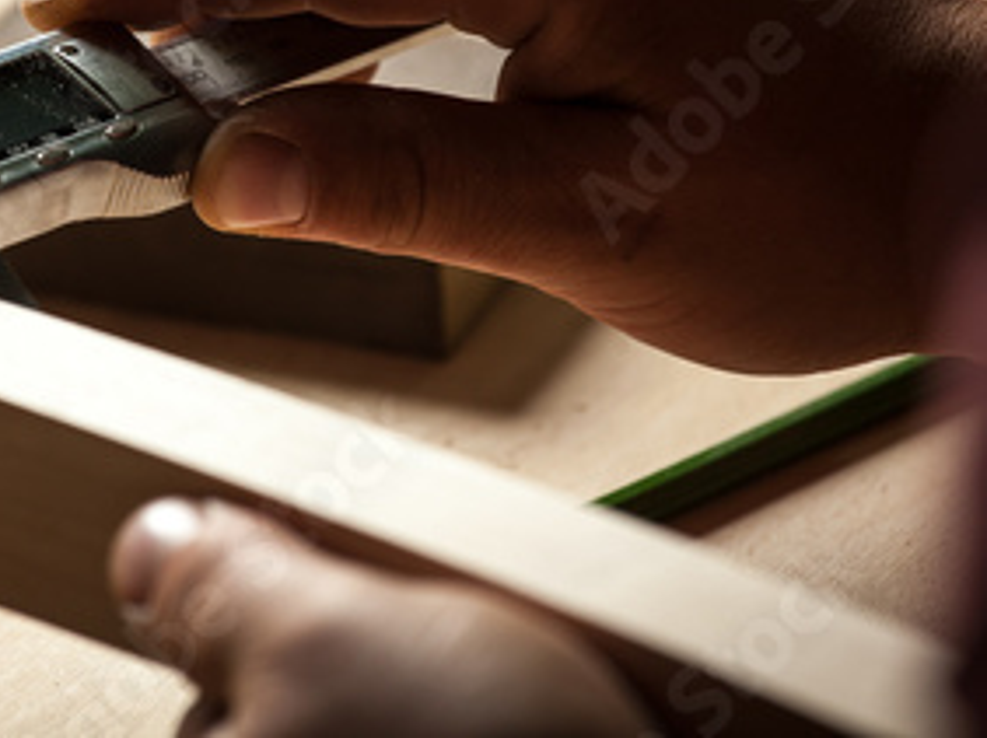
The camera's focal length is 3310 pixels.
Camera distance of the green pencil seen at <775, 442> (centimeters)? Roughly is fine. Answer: ~68 cm
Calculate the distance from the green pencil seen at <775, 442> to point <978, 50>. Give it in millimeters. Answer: ~91 mm
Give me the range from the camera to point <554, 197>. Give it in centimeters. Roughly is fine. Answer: ~66 cm
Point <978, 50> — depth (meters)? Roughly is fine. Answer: ~0.67 m
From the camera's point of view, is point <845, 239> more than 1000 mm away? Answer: no
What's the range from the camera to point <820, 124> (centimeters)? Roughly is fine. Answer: ~66 cm
